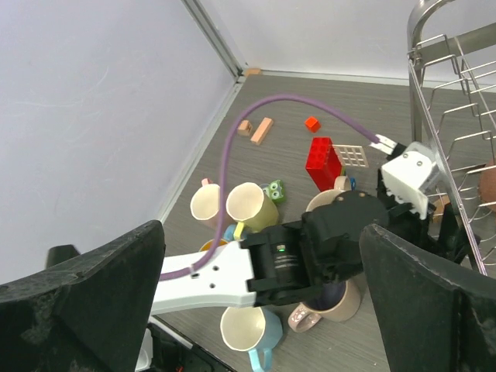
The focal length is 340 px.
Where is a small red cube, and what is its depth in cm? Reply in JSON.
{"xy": [311, 122], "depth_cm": 80.3}
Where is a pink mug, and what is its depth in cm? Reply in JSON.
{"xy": [494, 186], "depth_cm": 49.0}
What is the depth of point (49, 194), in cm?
71.9
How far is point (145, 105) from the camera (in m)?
0.857
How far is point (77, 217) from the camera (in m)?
0.784
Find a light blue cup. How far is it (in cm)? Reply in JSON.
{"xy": [250, 325], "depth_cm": 59.2}
